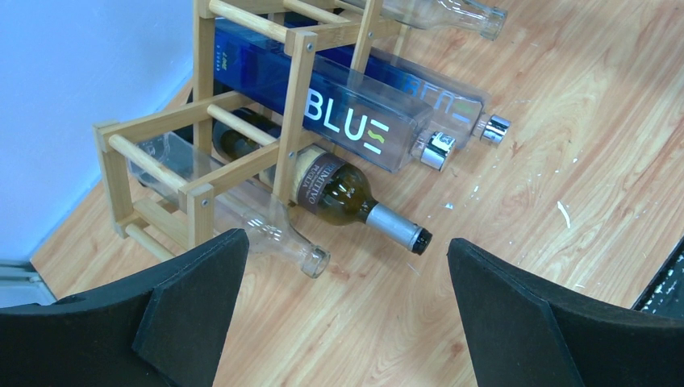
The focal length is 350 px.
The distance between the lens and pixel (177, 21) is 556 mm.
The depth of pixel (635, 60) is 452 mm.
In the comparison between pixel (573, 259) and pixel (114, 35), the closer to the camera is pixel (573, 259).
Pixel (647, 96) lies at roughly 438 mm from the camera.
